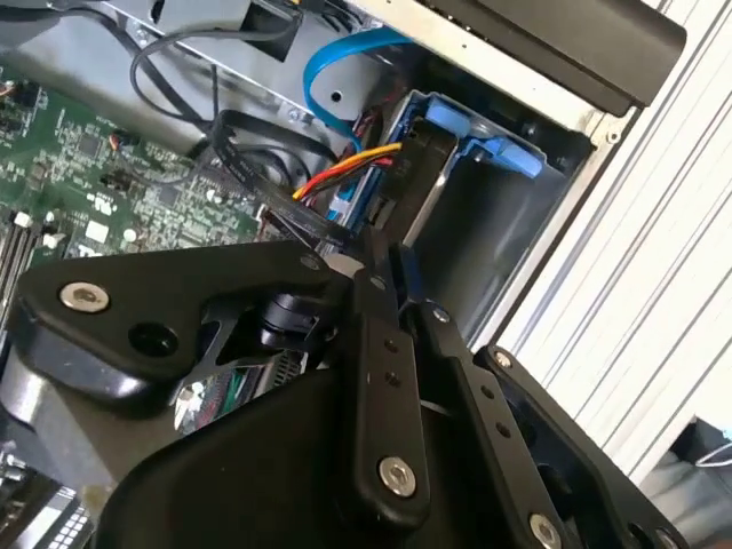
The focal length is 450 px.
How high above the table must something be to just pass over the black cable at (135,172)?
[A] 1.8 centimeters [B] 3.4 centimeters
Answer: [A]
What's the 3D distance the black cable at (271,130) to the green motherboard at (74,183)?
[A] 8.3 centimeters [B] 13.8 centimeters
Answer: [B]
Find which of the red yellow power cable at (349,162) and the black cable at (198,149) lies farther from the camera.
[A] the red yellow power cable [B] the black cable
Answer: [B]
